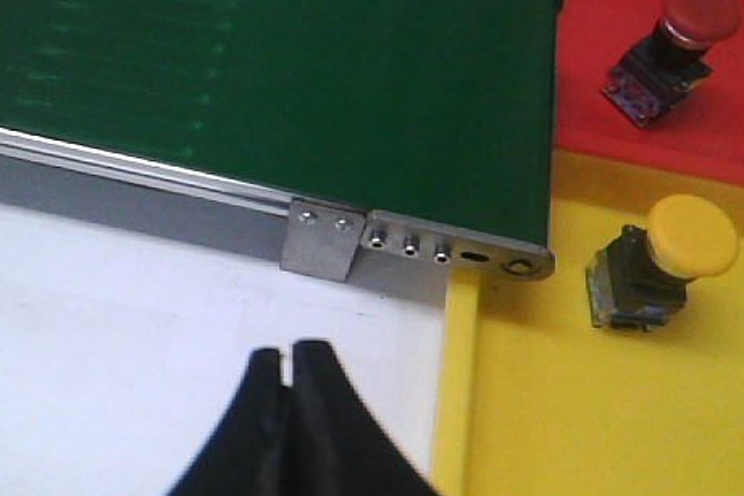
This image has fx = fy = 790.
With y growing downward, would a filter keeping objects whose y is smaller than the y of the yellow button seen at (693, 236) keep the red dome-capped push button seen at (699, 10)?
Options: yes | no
yes
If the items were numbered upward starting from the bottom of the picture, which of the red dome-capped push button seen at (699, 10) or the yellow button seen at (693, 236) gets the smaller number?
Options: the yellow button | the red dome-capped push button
the yellow button
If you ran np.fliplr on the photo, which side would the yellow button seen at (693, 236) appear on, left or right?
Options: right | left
left
